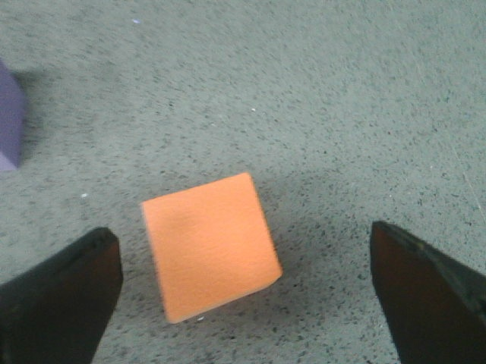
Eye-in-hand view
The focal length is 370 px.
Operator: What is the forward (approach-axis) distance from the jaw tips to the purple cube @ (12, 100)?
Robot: 15.0 cm
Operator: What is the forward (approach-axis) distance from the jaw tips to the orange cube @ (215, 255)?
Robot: 4.9 cm
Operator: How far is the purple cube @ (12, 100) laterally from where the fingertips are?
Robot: 14.8 cm left
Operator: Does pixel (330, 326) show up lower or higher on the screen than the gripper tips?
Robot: lower
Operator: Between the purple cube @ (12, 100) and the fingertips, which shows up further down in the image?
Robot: the fingertips
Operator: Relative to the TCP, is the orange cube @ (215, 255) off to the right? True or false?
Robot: false
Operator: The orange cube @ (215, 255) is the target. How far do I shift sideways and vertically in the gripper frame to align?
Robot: 1.2 cm left, 2.7 cm down
